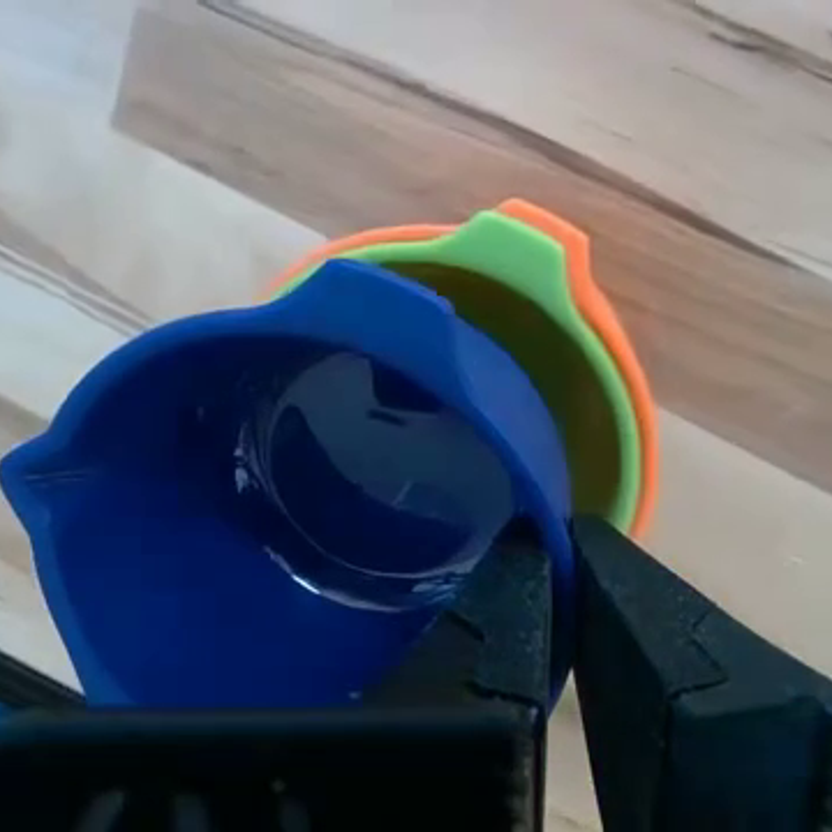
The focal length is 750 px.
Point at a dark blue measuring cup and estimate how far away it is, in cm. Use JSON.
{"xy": [271, 484], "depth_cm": 13.9}
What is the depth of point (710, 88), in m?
0.16
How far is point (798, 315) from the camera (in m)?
0.17
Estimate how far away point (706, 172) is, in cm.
16.7
